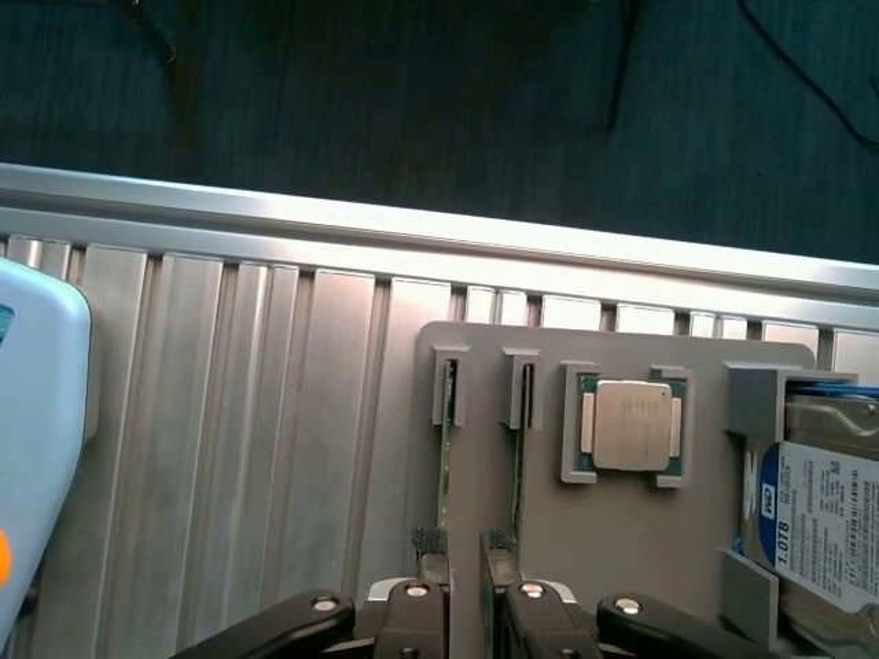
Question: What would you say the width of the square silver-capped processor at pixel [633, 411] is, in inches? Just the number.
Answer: 1.4

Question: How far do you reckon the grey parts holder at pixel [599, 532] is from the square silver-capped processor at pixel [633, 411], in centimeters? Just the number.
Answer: 6.5

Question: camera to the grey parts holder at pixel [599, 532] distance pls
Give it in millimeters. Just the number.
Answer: 272

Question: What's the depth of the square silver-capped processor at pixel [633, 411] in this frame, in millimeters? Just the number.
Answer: 262

